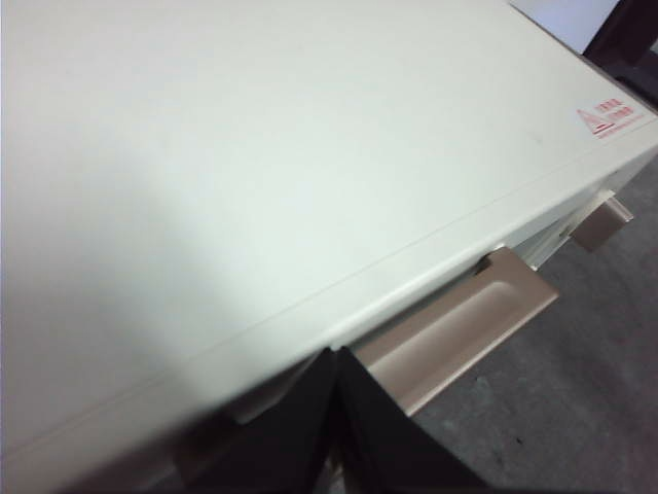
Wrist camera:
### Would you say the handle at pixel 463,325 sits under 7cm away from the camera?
No

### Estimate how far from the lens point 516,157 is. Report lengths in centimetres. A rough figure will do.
19cm

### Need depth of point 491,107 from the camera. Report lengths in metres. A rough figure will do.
0.21m

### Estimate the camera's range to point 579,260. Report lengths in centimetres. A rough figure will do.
48cm

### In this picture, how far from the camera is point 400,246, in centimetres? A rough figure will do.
15cm

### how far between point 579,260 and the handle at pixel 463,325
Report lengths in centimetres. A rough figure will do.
39cm

